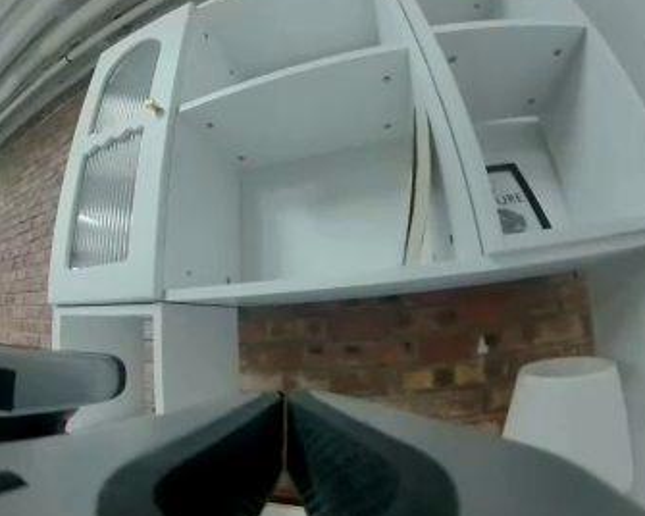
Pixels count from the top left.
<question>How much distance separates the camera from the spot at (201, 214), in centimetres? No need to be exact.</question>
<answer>48 centimetres</answer>
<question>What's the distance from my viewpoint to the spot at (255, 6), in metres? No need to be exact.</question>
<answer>0.51 metres</answer>
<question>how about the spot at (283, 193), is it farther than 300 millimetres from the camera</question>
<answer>Yes</answer>
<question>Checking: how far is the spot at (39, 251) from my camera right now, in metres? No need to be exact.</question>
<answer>0.91 metres</answer>
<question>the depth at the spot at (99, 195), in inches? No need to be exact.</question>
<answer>17 inches</answer>
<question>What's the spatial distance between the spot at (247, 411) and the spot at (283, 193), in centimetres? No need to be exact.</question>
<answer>56 centimetres</answer>
